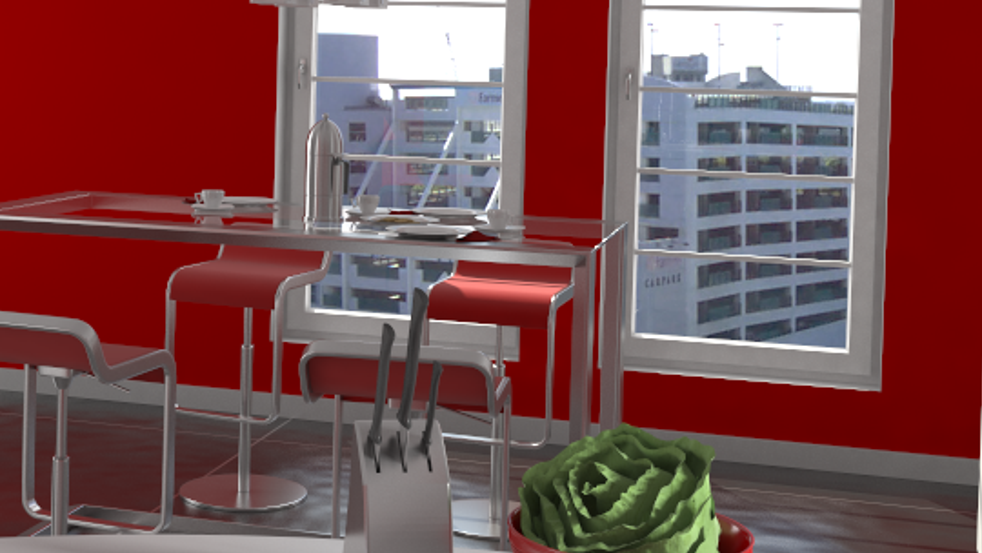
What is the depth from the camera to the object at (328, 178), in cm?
433.6
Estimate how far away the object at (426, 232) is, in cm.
401.0
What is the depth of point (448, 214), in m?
4.515
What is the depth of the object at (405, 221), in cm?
426.7
